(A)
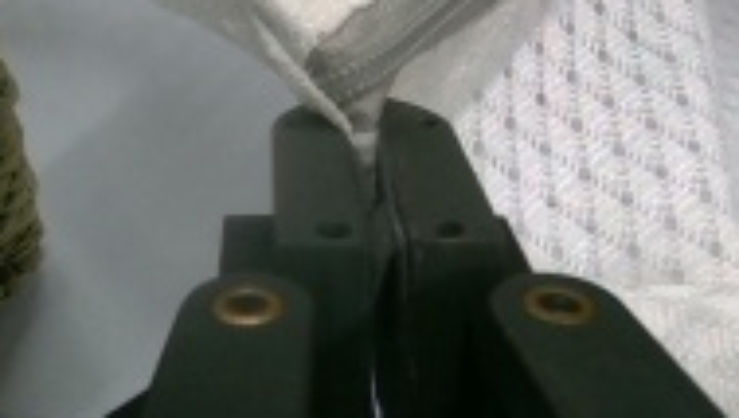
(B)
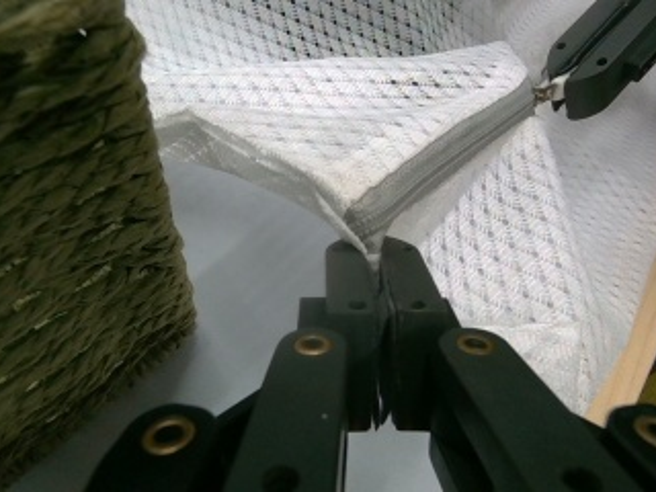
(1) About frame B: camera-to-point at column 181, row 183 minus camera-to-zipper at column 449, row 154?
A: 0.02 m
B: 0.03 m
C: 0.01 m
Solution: B
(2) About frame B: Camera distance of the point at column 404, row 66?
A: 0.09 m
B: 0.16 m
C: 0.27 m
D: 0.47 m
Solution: B
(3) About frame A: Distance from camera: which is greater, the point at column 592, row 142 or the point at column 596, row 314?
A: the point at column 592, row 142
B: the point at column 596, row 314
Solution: A
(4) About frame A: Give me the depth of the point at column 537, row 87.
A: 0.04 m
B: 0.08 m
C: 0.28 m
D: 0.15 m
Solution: D
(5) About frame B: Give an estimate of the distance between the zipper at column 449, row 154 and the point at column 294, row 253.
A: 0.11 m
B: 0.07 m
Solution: B
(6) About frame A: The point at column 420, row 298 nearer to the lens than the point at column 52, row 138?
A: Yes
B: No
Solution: A
